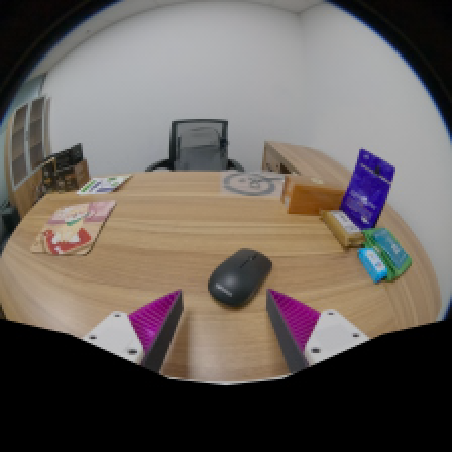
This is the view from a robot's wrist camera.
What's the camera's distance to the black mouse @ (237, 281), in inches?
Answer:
around 8.4 inches
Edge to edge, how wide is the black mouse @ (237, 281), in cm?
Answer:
around 5.9 centimeters
